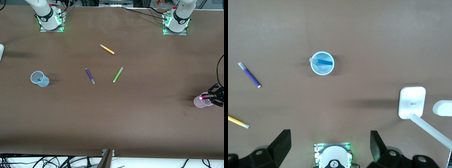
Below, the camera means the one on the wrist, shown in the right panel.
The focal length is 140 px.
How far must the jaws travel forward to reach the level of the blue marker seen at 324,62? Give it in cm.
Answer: approx. 41.0cm
